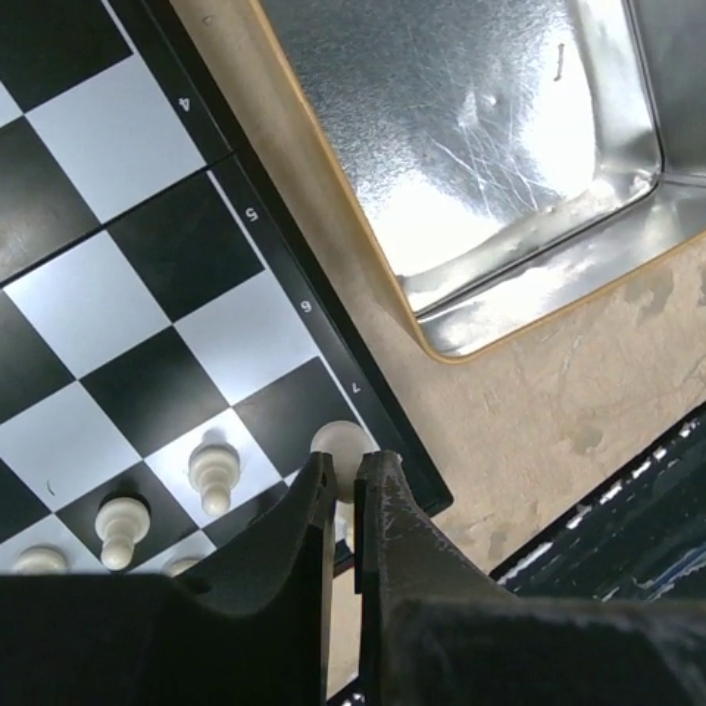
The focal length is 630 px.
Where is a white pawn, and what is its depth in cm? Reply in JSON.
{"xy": [121, 522], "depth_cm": 19.4}
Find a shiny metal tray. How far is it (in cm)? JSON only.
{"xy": [542, 125], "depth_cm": 20.7}
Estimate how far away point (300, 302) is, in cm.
19.2
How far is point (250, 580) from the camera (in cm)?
7.4
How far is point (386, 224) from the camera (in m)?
0.20
